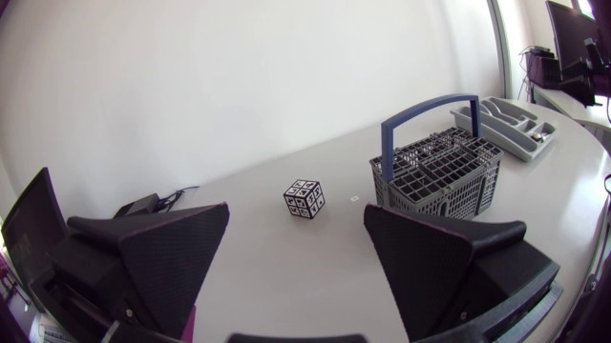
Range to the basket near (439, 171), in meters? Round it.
0.27 meters
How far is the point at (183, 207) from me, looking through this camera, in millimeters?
685 millimeters
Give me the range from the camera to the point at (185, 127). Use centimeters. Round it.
73 centimeters
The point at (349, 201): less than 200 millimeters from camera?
No
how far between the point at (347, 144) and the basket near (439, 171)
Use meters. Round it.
0.48 meters
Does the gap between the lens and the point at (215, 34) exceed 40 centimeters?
Yes
